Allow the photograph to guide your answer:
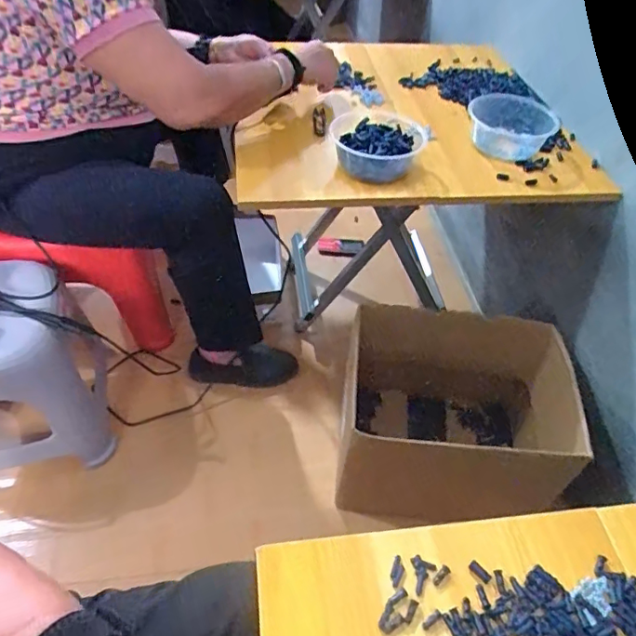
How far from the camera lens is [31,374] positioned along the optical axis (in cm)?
85.6

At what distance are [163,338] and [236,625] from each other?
91.9 cm

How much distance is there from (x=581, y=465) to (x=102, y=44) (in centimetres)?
96.3

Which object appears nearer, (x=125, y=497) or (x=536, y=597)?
(x=536, y=597)

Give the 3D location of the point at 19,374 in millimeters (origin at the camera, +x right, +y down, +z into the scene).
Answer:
(-484, 91, 842)

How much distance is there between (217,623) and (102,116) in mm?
849

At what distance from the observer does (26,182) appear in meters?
0.969

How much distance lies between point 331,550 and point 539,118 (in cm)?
83.4

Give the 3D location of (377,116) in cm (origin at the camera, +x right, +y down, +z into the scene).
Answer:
(10.0, -33.6, 86.5)

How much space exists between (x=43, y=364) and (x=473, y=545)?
2.430ft

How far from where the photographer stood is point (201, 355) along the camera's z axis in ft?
3.729

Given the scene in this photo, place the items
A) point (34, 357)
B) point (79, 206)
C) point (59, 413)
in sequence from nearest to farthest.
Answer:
point (34, 357)
point (59, 413)
point (79, 206)

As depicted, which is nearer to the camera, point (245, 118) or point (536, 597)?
point (536, 597)

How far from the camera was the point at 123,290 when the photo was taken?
46.60 inches

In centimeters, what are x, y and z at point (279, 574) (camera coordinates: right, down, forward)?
(-3.0, 19.9, 40.2)

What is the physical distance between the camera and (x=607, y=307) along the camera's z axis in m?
0.916

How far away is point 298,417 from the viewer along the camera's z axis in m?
1.131

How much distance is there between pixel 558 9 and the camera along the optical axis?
3.837ft

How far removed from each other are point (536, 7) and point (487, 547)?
1218 mm

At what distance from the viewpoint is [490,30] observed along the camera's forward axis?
1.238m

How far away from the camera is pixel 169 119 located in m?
0.948

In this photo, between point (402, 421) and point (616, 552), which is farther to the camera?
point (402, 421)

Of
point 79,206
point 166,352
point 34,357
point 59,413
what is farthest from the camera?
point 166,352
